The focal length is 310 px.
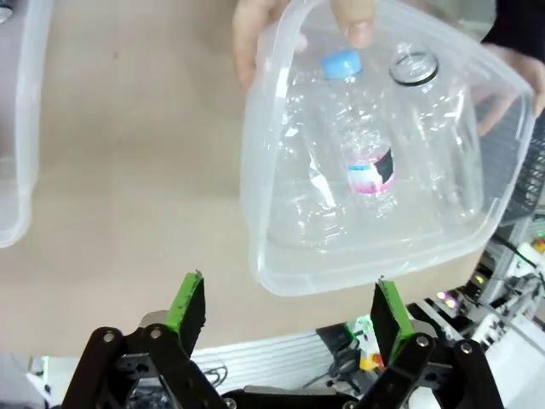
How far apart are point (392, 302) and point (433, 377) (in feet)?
0.12

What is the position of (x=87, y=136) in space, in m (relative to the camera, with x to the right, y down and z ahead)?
(-0.194, -0.076, 0.278)

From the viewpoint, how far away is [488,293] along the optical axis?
1429 millimetres

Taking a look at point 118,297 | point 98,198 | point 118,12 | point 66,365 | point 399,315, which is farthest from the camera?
point 66,365

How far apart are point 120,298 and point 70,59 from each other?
0.30m

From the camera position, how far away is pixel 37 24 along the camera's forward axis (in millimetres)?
202

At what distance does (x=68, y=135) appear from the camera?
26.9cm

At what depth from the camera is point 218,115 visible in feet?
1.06

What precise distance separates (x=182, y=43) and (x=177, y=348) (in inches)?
11.33

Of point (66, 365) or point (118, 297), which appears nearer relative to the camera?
point (118, 297)

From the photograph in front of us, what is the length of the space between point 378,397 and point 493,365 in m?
1.98

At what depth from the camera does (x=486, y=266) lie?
4.908 feet

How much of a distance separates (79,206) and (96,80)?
0.463ft

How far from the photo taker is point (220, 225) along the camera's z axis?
15.10 inches

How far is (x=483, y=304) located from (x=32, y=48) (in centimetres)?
206.7

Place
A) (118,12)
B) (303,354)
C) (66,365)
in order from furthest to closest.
(303,354), (66,365), (118,12)

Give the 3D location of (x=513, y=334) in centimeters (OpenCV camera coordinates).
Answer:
(141.3, 73.7, 130.7)

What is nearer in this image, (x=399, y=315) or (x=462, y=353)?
(x=462, y=353)

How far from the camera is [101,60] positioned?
0.823 feet

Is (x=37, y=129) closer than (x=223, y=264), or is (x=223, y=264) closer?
(x=37, y=129)

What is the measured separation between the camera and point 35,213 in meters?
0.28

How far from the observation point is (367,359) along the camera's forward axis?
885mm

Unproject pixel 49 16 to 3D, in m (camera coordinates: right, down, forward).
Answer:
(-0.222, -0.192, 0.204)
